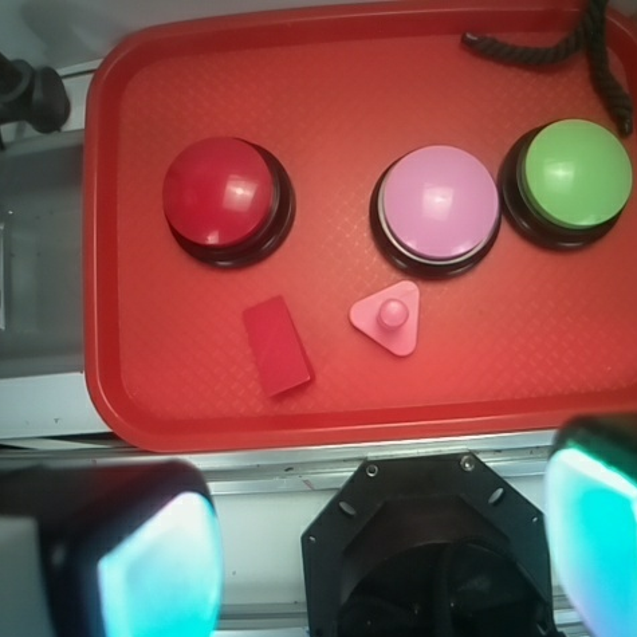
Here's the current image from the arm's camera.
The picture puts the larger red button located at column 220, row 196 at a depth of 10.7 in.
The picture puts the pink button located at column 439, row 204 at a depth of 10.8 in.
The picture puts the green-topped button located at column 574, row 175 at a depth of 10.8 in.
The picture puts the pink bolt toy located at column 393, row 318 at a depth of 11.1 in.
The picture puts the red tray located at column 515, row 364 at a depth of 11.8 in.
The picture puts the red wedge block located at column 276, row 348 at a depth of 11.4 in.
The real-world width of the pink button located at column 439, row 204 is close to 3.0 in.
